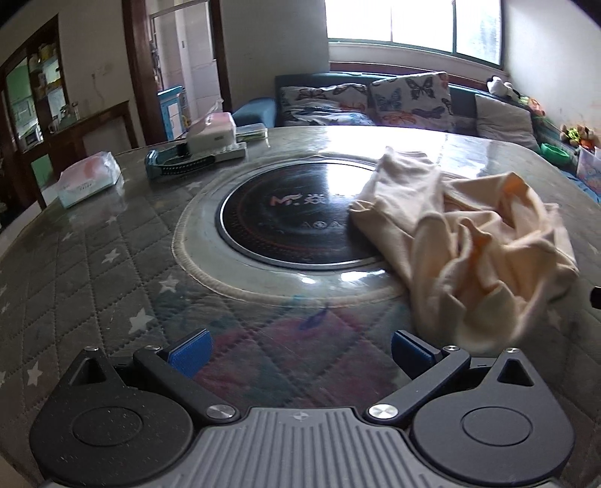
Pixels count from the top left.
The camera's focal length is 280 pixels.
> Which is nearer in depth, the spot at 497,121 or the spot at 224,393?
spot at 224,393
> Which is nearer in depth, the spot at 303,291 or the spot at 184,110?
spot at 303,291
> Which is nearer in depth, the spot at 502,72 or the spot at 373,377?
spot at 373,377
